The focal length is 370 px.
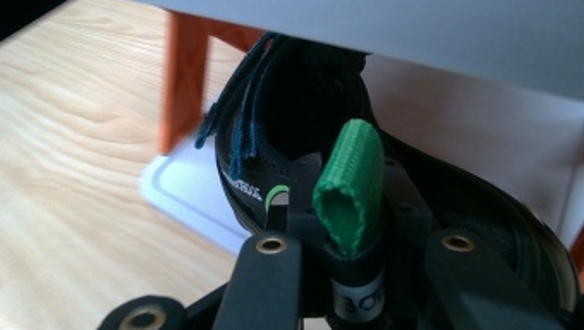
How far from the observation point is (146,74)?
1.107ft

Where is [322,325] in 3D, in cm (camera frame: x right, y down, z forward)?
(1.5, 7.8, 18.3)

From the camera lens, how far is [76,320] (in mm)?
210

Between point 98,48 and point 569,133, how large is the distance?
406 mm

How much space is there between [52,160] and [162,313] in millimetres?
284

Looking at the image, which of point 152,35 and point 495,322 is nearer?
point 495,322

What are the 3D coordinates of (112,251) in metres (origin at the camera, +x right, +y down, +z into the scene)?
(-0.108, 0.052, 0.232)

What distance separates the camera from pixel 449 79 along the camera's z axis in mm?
256

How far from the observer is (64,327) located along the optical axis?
0.209 metres

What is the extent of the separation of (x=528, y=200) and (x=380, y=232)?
0.521 feet

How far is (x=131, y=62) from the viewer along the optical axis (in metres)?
0.353

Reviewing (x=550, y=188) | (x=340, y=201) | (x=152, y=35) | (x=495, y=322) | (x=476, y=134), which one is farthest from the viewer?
(x=152, y=35)

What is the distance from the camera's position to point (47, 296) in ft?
0.729

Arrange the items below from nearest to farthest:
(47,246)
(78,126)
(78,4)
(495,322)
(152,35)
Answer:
(495,322) → (47,246) → (78,126) → (152,35) → (78,4)

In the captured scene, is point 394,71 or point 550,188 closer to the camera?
point 550,188

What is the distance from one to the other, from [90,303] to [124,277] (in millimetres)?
21

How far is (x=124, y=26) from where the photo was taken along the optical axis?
1.302 feet

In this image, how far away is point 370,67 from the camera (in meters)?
0.277

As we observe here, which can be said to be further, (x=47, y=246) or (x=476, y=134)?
(x=47, y=246)

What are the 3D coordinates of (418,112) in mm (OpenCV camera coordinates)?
(84, -35, 243)

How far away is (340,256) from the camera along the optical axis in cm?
7.3

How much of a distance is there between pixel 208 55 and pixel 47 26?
0.291 meters

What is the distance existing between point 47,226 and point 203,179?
11.0 centimetres
